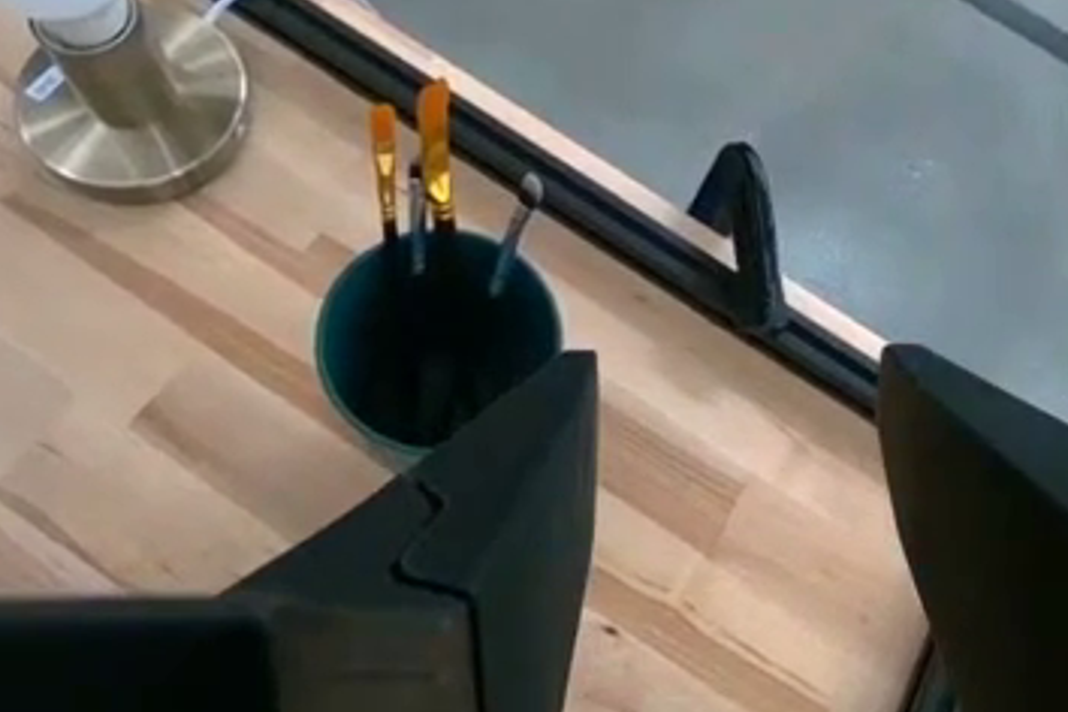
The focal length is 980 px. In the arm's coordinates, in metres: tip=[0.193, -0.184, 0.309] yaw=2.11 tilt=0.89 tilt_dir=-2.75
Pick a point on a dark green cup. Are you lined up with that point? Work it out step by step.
Dark green cup: at (423, 345)
Where the gripper would land if it went straight down: (547, 657)
Offset right in the picture ≈ -0.056 m
Offset up in the picture ≈ 0.097 m
Picture right, in the arm's axes = (cos(yaw), sin(yaw)) = (cos(2.11), sin(2.11)) = (-0.513, 0.858)
Picture up, in the arm's axes = (-sin(yaw), cos(yaw)) = (-0.858, -0.513)
Move = offset right * picture right + offset up * picture up = -0.056 * (-0.513, 0.858) + 0.097 * (-0.858, -0.513) = (-0.054, -0.098) m
Goal = tip + move = (0.193, -0.184) + (-0.054, -0.098) = (0.139, -0.282) m
Distance to move = sqrt((-0.054)^2 + (-0.098)^2) = 0.112 m
Lined up (within 0.02 m)? 0.112 >= 0.02, so no
